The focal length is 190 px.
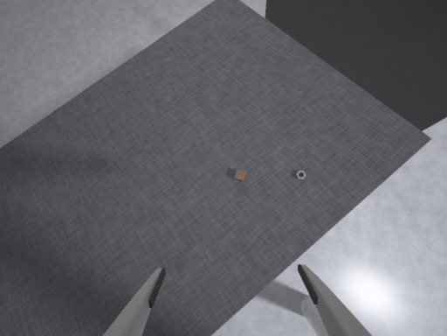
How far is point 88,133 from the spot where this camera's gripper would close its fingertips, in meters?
0.514

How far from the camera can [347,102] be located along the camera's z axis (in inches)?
16.58

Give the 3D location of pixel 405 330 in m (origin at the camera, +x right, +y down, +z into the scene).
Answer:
(0.786, 0.703, 0.835)

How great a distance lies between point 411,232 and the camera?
94.0 centimetres

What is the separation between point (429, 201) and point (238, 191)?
1.165 m

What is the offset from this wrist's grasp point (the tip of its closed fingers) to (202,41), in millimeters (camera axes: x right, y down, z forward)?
(-64, -414, 395)

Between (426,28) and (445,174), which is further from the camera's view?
(445,174)

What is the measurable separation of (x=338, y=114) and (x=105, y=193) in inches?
21.09

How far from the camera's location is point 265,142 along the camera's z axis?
0.417m

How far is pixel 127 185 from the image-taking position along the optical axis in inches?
16.82

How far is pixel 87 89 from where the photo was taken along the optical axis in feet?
1.731

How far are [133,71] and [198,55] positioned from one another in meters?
0.181

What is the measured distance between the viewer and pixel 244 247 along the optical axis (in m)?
0.360

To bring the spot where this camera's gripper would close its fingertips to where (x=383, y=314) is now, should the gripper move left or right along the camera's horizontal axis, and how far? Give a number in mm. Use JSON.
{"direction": "right", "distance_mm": 708}

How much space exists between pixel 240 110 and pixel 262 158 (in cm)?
12.9

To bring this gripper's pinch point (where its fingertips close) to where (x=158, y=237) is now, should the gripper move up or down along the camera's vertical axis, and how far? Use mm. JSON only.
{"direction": "down", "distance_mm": 69}

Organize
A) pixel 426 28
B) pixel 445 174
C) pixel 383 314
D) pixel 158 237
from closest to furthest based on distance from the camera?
1. pixel 158 237
2. pixel 426 28
3. pixel 383 314
4. pixel 445 174

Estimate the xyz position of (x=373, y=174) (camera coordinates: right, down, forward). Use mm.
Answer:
(287, 13, 371)

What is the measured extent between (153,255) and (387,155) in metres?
0.496

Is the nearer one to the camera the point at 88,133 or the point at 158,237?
the point at 158,237

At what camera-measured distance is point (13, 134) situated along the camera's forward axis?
144.0 cm

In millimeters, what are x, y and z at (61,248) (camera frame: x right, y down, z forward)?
(-338, 169, 403)

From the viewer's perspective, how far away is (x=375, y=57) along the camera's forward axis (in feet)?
1.746

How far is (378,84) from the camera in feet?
1.874

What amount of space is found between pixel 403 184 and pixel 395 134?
87.3 centimetres

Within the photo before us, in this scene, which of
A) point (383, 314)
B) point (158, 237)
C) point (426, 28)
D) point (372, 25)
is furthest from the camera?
point (383, 314)
